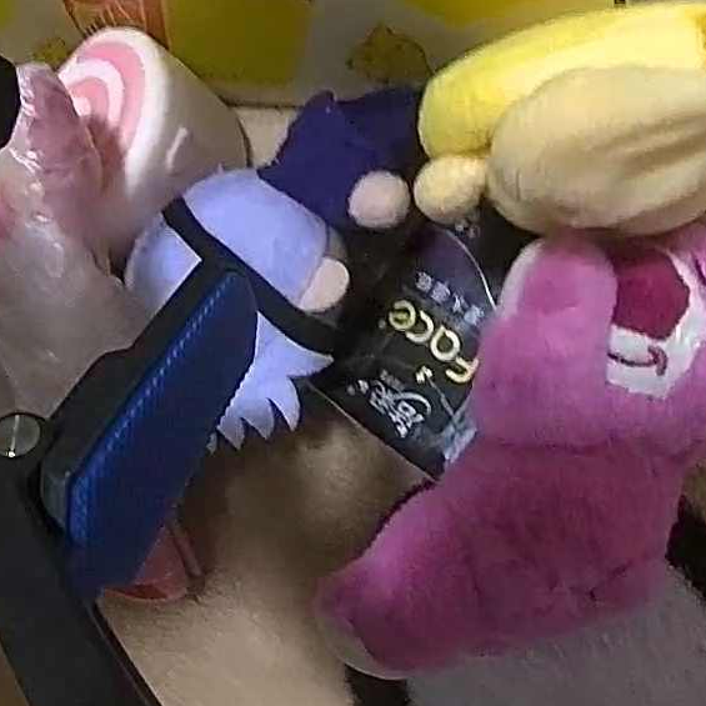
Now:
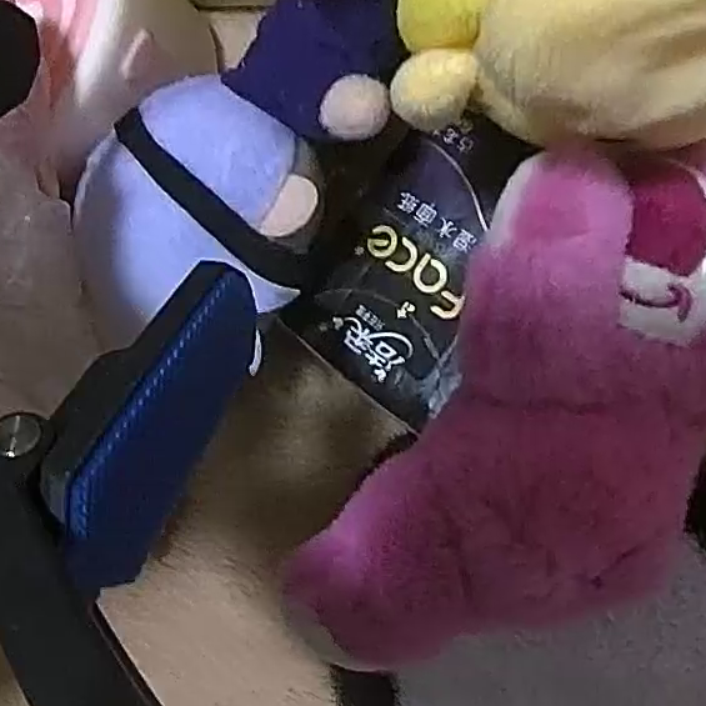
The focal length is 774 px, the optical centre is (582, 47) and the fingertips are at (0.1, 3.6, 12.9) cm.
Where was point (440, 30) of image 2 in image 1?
[456, 141]
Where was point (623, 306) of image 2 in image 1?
[610, 365]
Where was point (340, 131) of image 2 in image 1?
[366, 221]
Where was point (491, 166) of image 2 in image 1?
[498, 250]
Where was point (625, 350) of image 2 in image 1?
[612, 401]
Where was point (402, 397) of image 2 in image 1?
[422, 450]
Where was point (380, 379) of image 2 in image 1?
[402, 434]
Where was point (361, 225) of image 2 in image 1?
[383, 301]
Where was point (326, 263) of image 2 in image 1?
[353, 333]
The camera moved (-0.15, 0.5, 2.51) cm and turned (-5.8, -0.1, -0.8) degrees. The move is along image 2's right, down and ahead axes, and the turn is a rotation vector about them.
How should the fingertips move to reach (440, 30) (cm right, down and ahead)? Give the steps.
In image 1: (456, 141)
Lens distortion: small
Corrected for the turn = (456, 141) rotated by (5.8, 0.1, 0.8) degrees = (458, 60)
Shift in y = 60 − 30 = 30 px
Pixels from centre = 60 − 47 = 13 px
Depth = (focal length × move down − pixels from centre × move ahead) ÷ shift = (774 × 0.5 − 13 × 2.51) ÷ 30 = (387 − 32.63) ÷ 30 = 354.37 ÷ 30 = 11.8 cm
Right of the camera = (x − centre x) × depth ÷ focal length = (440 − 582) × 11.8 ÷ 774 = -2.2 cm
Down from the camera = (y − centre y) × depth ÷ focal length = (30 − 47) × 11.8 ÷ 774 = -0.3 cm
From the fingertips = (right, down, depth) − fingertips = (-2.2, -0.3, 11.8) − (0.1, 3.6, 12.9) = (-2.3, -3.9, -1.1) cm
Would closing now pinch that exact spot? no
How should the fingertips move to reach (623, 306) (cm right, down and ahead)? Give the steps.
In image 1: (610, 365)
Lens distortion: too large to triangulate
Estimated depth ≈ 11.1 cm
Right of the camera ≈ 0.6 cm
Down from the camera ≈ 3.9 cm
From the fingertips = (right, down, depth) − fingertips = (0.6, 3.9, 11.1) − (0.1, 3.6, 12.9) = (0.5, 0.3, -1.8) cm
Would closing now pinch that exact spot? yes
